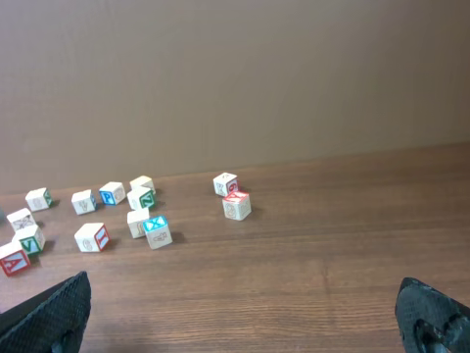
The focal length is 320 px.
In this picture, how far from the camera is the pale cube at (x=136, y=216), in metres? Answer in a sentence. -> From where the picture was taken, the pale cube at (x=136, y=216) is about 0.461 m away.
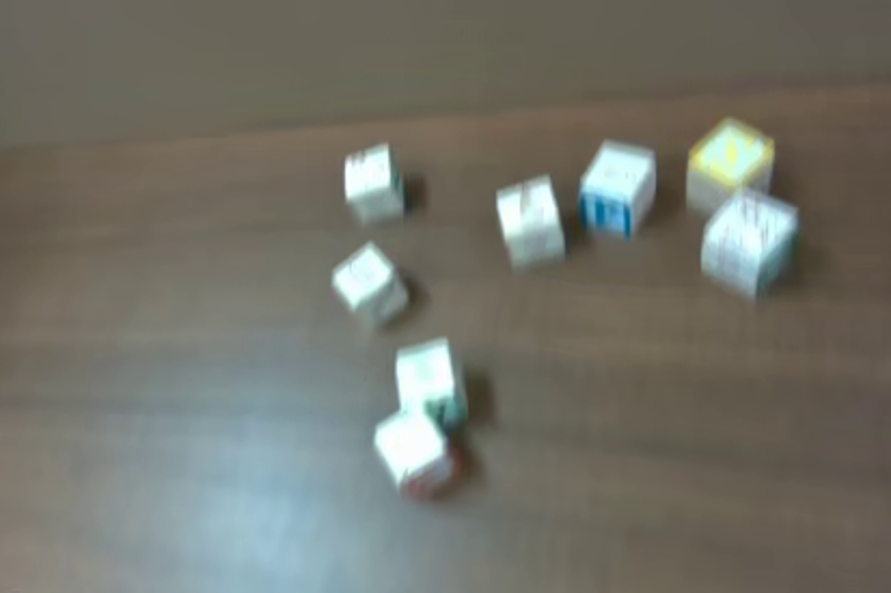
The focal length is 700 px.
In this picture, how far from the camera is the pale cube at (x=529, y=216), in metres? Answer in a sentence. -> From where the picture was taken, the pale cube at (x=529, y=216) is about 0.386 m away.
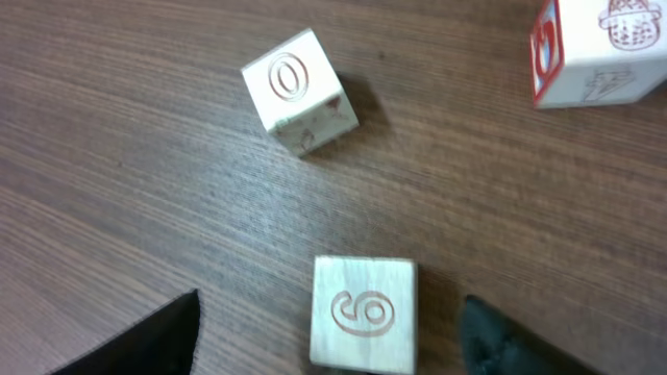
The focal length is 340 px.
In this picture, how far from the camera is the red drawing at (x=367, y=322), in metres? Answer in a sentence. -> From where the picture was taken, the red drawing at (x=367, y=322) is about 0.095 m away.
